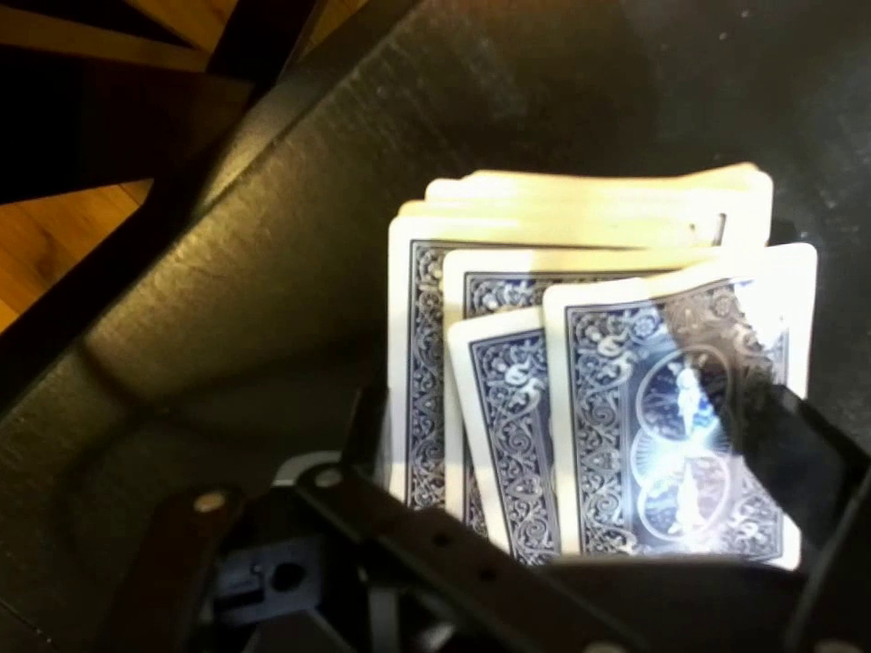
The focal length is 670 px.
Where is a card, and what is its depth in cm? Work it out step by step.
Location: (494, 341)
Edges: (469, 443), (549, 434)
Size in the image = √((549 − 469)² + (443 − 434)²) = 81 px
Real size ≈ 1.8 cm
Distance from the camera = focal length × real size ÷ size in the image = 670 × 1.8 ÷ 81 = 14.9 cm
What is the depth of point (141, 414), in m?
0.172
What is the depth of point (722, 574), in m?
0.093
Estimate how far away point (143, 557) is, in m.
0.094
